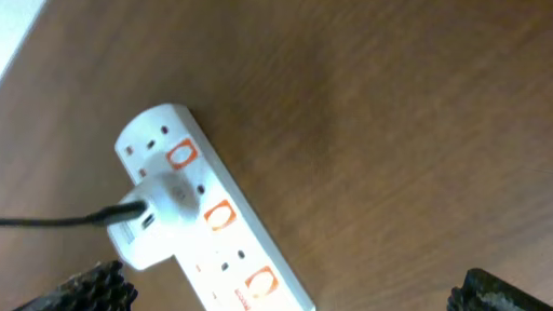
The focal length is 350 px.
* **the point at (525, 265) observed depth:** 18.8 cm.
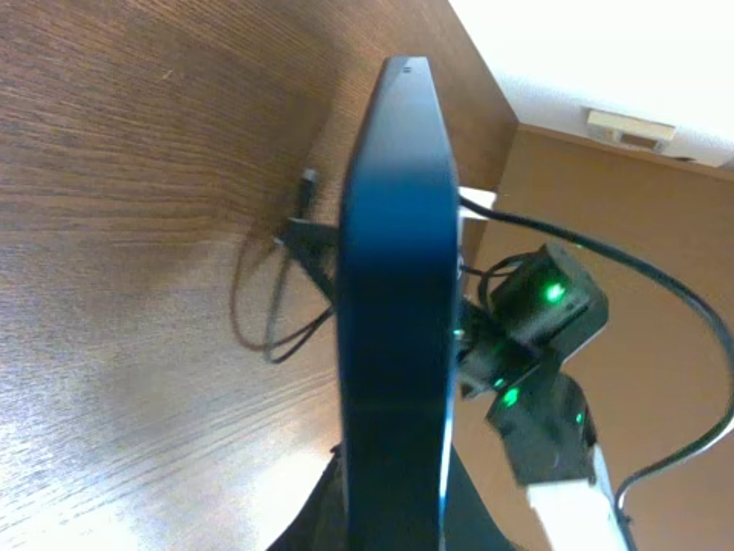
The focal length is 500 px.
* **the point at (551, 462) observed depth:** 34.1 cm.
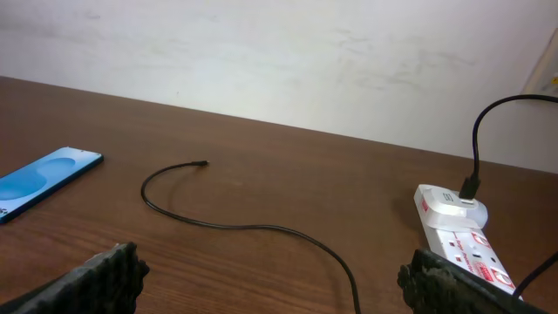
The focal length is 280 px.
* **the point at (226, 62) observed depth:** 59.6 cm.
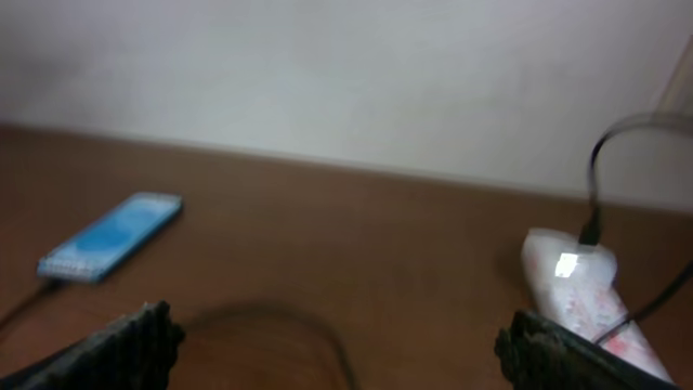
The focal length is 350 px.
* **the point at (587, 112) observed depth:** 52.0 cm.
